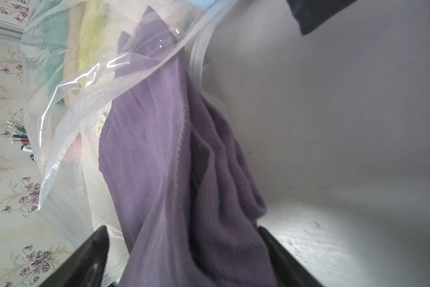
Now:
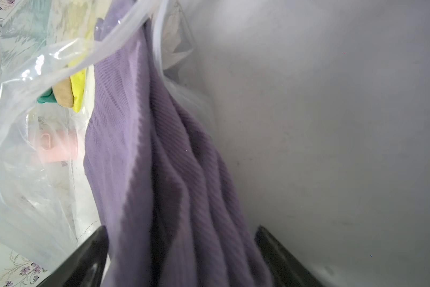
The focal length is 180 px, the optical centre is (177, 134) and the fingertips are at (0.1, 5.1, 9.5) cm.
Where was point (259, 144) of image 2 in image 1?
[265, 136]
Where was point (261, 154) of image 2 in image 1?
[267, 143]
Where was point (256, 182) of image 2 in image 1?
[262, 166]
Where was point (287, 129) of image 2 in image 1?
[287, 124]
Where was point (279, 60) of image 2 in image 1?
[280, 74]
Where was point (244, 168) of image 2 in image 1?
[253, 156]
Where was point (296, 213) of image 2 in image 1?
[293, 186]
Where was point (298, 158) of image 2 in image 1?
[296, 145]
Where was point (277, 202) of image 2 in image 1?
[279, 180]
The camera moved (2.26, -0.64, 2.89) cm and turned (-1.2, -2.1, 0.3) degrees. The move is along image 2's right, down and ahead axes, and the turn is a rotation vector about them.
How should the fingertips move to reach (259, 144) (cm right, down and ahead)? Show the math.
Same point in image 1: (265, 136)
Lens distortion: small
With the camera's turn undone = (265, 136) rotated by (1.2, 2.1, -0.3) degrees = (273, 132)
Parallax in x = 273 - 259 = 14 px
Pixels from centre = 273 - 177 = 96 px
Depth = (focal length * move right - pixels from centre * move ahead) / parallax = (180 * 2.26 - 96 * 2.89) / 14 = (406.8 - 277.44) / 14 = 129.36 / 14 = 9.2 cm
Right of the camera = (x - centre x) * depth / focal length = (259 - 177) * 9.2 / 180 = 4.2 cm
Down from the camera = (y - centre y) * depth / focal length = (144 - 134) * 9.2 / 180 = 0.5 cm
From the fingertips = (right, down, depth) - fingertips = (4.2, 0.5, 9.2) - (0.1, 5.1, 9.5) = (4.1, -4.6, -0.3) cm
Is that point where the fingertips would close? no
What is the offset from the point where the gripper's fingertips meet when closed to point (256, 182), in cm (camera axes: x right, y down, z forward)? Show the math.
Same point in image 1: (262, 166)
Lens distortion: small
With the camera's turn undone = (262, 166) rotated by (1.2, 2.1, -0.3) degrees = (270, 162)
Parallax in y = 162 - 182 = -20 px
Pixels from centre = 162 - 134 = 28 px
Depth = (focal length * move down - pixels from centre * move ahead) / parallax = (180 * (-0.64) - 28 * 2.89) / (-20) = (-115.2 - 80.92) / (-20) = -196.12 / (-20) = 9.8 cm
Right of the camera = (x - centre x) * depth / focal length = (256 - 177) * 9.8 / 180 = 4.3 cm
Down from the camera = (y - centre y) * depth / focal length = (182 - 134) * 9.8 / 180 = 2.6 cm
From the fingertips = (right, down, depth) - fingertips = (4.3, 2.6, 9.8) - (0.1, 5.1, 9.5) = (4.2, -2.5, 0.3) cm
Is that point where the fingertips would close? no
